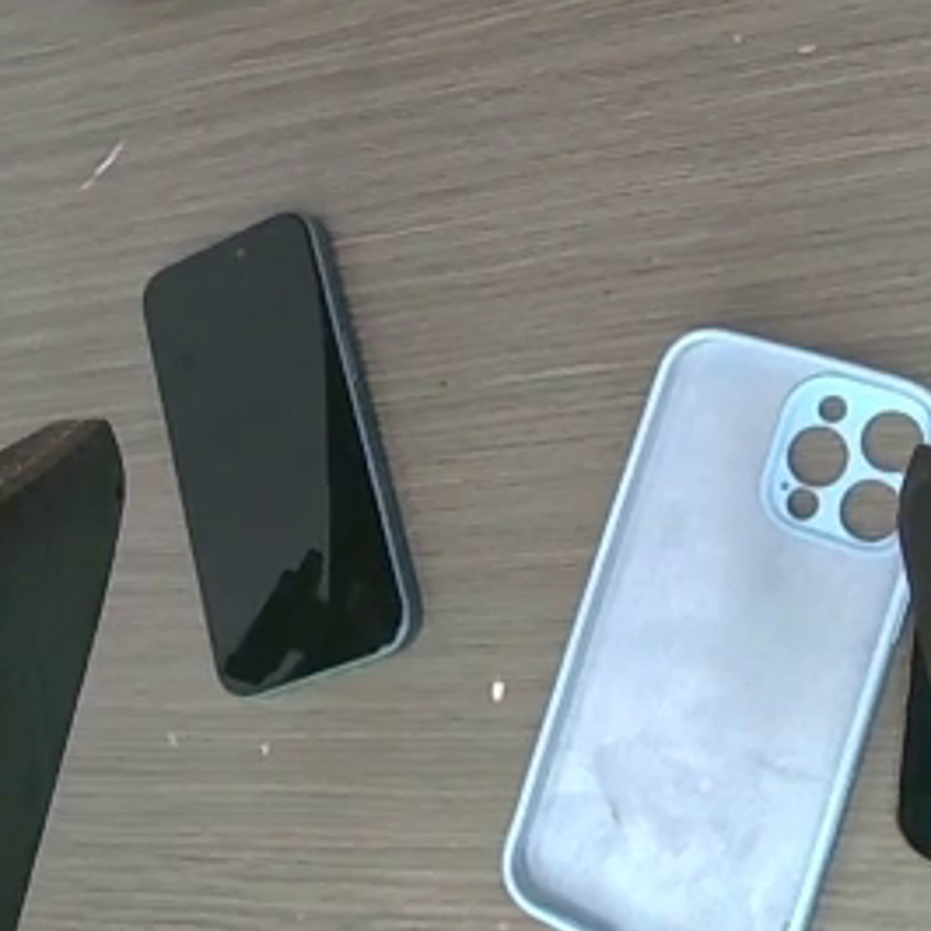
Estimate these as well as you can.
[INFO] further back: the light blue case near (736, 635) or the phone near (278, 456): phone
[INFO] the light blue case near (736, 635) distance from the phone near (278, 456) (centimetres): 15
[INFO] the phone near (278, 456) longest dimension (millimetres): 144
